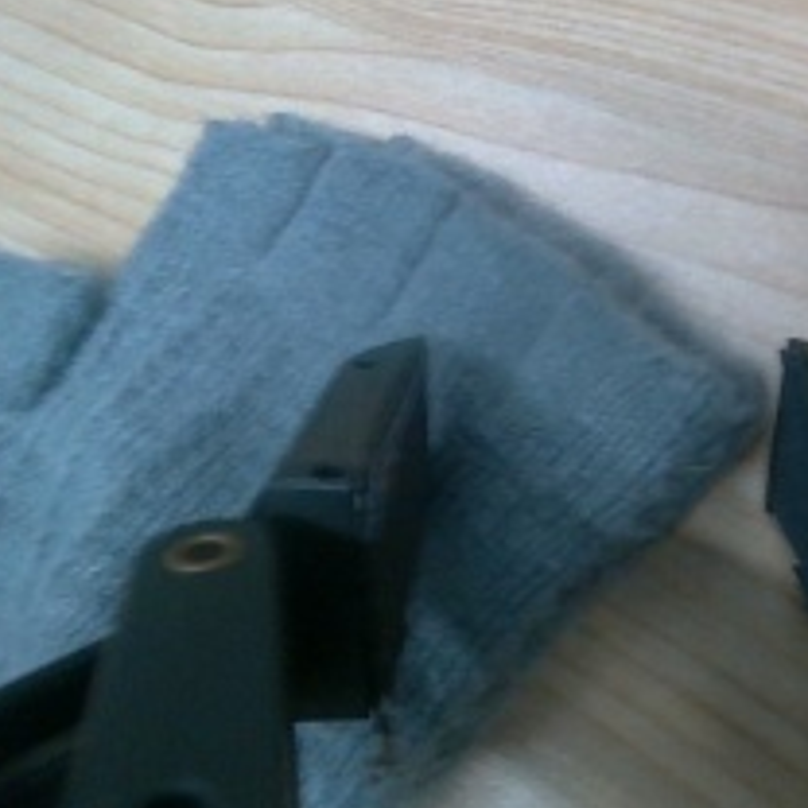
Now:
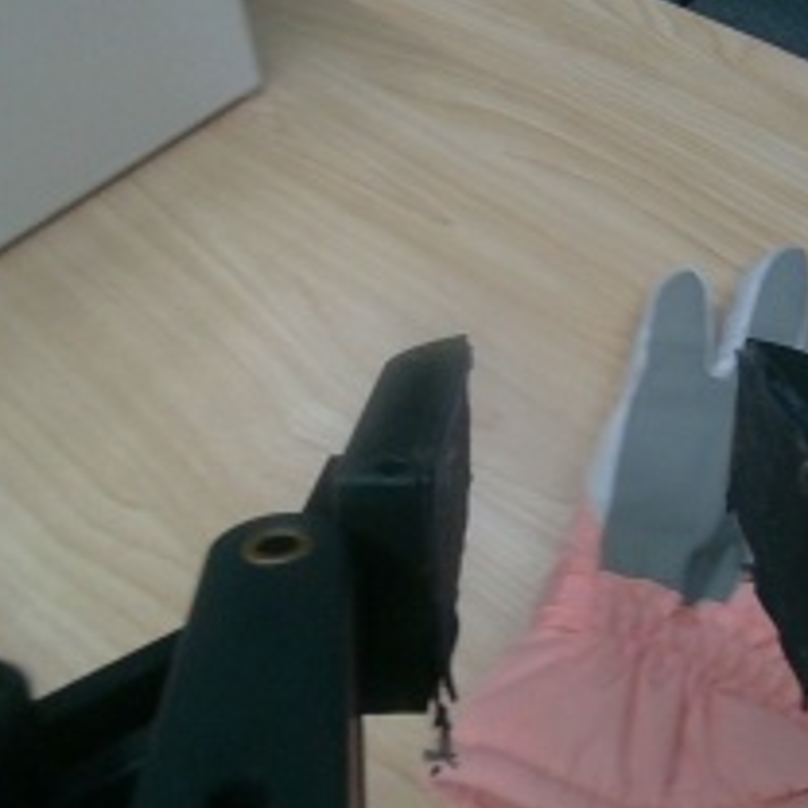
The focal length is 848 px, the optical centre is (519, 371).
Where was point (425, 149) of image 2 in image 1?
out of view
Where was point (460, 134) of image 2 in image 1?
out of view
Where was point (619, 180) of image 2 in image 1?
out of view
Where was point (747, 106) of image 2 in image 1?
out of view
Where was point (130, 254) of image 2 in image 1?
out of view
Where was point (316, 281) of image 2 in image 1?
out of view
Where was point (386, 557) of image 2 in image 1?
on the gripper
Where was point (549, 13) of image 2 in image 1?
out of view
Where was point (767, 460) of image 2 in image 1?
on the gripper
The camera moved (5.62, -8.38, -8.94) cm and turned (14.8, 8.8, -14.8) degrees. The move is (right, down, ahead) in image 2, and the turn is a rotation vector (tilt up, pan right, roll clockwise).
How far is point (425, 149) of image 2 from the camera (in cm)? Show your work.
Same point in image 1: out of view, so can't triangulate
Estimated depth ≈ 35.9 cm
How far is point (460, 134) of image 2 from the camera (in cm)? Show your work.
Same point in image 1: out of view, so can't triangulate
Estimated depth ≈ 36.5 cm
